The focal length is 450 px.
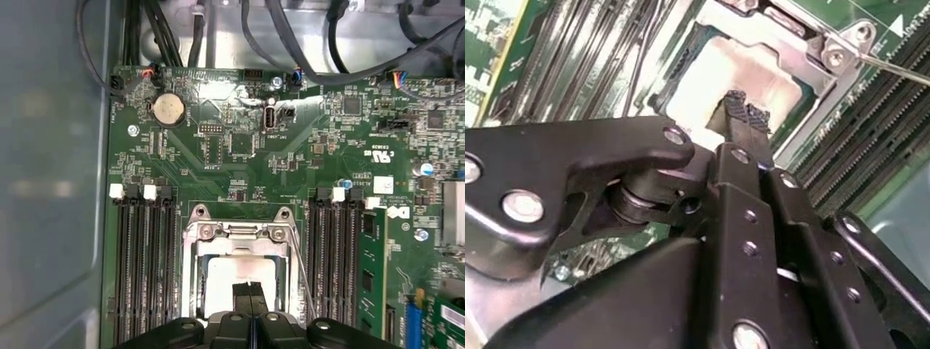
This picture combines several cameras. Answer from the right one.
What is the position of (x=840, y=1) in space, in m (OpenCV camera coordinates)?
(0.052, -0.063, 0.160)

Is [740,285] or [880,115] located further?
[880,115]

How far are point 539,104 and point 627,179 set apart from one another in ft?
0.31

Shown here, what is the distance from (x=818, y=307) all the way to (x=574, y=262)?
0.548ft

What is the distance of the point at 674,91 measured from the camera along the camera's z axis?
17.5cm

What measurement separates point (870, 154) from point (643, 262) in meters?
0.14

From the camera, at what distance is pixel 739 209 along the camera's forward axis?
0.09 m

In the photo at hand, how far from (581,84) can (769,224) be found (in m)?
0.11

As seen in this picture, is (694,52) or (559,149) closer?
(559,149)

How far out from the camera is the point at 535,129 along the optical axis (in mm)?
88

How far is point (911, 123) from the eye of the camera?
184 mm

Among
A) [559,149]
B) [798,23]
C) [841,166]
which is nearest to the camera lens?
[559,149]

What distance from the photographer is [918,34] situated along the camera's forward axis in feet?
0.54

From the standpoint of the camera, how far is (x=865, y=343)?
0.240 ft

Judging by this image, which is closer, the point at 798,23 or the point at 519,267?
the point at 519,267

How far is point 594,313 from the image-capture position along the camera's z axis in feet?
0.21

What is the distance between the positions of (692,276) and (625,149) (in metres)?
0.03

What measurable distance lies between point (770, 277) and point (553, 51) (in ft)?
0.43

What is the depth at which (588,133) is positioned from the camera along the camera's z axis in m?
0.10

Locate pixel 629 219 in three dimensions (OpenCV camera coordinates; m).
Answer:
(-0.016, 0.011, 0.109)

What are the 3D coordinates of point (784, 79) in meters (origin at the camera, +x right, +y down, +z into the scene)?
(0.033, -0.036, 0.170)

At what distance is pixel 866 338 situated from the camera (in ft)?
0.24

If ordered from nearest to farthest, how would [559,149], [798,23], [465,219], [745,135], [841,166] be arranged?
[465,219] < [559,149] < [745,135] < [798,23] < [841,166]
